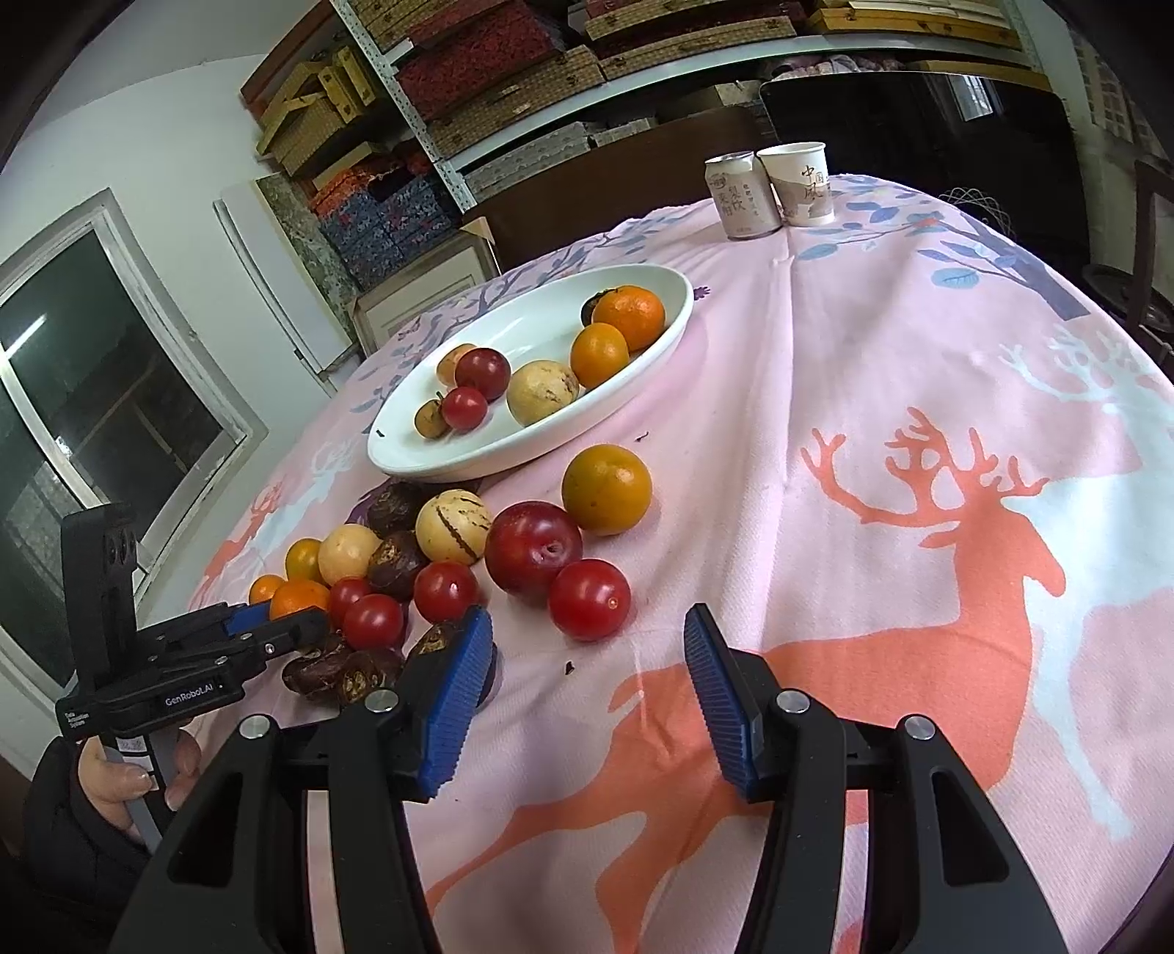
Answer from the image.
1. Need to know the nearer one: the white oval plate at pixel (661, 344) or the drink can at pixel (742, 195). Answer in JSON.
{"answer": "white oval plate"}
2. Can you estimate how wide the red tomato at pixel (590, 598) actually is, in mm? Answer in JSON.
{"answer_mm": 29}
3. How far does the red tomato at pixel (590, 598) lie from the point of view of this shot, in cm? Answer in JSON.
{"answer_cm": 14.8}
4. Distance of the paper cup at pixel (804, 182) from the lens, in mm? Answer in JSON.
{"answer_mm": 319}
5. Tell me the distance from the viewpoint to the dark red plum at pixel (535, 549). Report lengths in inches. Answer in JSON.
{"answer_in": 6.6}
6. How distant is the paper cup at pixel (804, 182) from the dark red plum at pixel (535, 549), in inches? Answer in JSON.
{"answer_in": 16.7}
